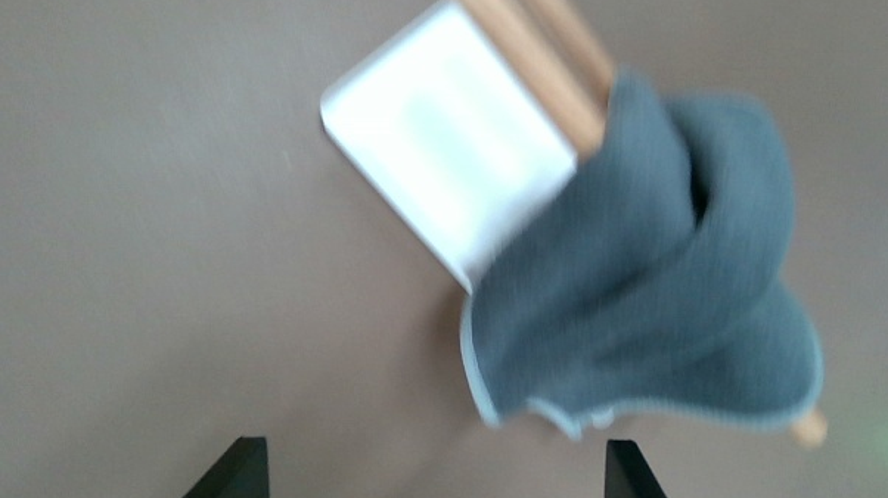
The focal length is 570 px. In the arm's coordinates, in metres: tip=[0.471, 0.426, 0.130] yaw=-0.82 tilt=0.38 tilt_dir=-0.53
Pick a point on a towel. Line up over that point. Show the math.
Towel: pixel (664, 289)
Where the gripper would land: (363, 364)
Offset right in the picture ≈ 0.088 m
Offset up in the picture ≈ 0.042 m
Picture right, in the arm's axes = (cos(yaw), sin(yaw)) = (cos(-0.82), sin(-0.82)) = (0.682, -0.731)
Picture up, in the arm's axes = (-sin(yaw), cos(yaw)) = (0.731, 0.682)
Move = offset right × picture right + offset up × picture up = 0.088 × (0.682, -0.731) + 0.042 × (0.731, 0.682) = (0.091, -0.036) m
Goal = tip + move = (0.471, 0.426) + (0.091, -0.036) = (0.562, 0.390) m
Length of the move = √(0.091² + (-0.036)²) = 0.098 m
Lined up already (within 0.02 m)? 0.098 ≥ 0.02, so no
